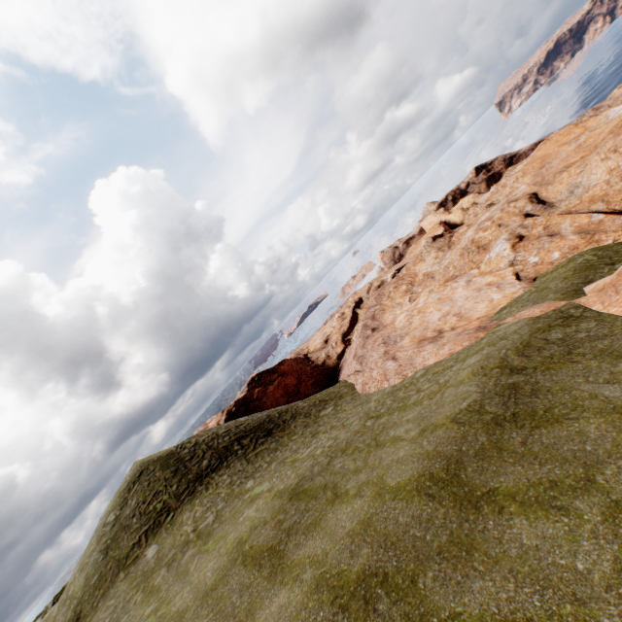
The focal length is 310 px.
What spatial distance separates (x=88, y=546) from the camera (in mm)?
24719

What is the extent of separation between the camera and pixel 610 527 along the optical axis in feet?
18.6

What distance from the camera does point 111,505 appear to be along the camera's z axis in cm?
2684

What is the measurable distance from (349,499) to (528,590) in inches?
258

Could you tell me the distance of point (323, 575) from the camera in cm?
814

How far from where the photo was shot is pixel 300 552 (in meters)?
10.3

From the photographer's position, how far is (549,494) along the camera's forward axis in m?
6.95

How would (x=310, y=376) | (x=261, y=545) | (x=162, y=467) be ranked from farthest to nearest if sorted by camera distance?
(x=310, y=376) > (x=162, y=467) > (x=261, y=545)

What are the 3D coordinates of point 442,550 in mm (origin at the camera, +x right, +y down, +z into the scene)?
(3004, 5464, 7094)

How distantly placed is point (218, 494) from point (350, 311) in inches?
1837

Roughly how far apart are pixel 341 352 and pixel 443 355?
1352 inches

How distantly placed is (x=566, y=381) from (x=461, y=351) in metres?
8.31

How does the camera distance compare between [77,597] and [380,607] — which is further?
[77,597]

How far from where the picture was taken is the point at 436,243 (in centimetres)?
4697

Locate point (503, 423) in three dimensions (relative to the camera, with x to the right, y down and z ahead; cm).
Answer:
(610, 355, 983)

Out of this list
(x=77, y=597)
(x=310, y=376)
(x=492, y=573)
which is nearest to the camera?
(x=492, y=573)

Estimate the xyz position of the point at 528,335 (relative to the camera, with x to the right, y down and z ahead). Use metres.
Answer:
(9.83, 1.12, 14.08)

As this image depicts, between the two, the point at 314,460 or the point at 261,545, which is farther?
the point at 314,460

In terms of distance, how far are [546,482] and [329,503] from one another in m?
7.61

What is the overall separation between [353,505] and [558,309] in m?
12.8

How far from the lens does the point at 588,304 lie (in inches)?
531

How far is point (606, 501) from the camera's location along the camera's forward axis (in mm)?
6148
